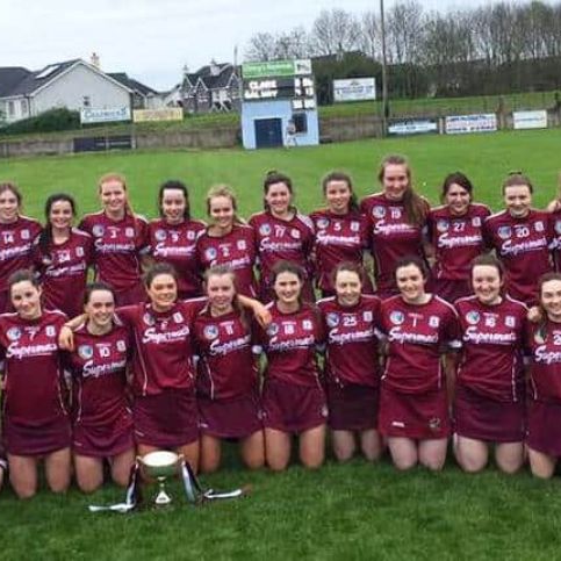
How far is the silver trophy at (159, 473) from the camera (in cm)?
540.2
